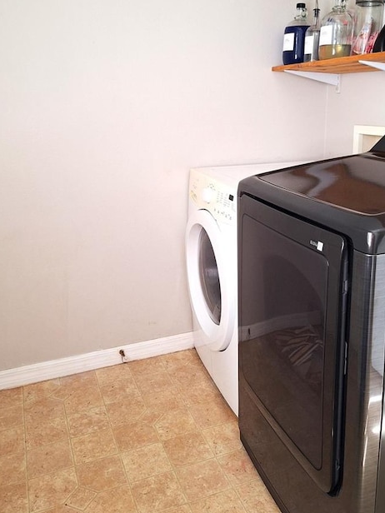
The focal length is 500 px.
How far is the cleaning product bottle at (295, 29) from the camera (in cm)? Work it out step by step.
Opposite edges: (300, 2), (291, 64)
Physical size: about 28.0 cm
Size in the image = sqrt((300 - 291)^2 + (64 - 2)^2) = 63 px
Distance = focal length * physical size / size in the image = 500 * 28.0 / 63 = 222.2 cm
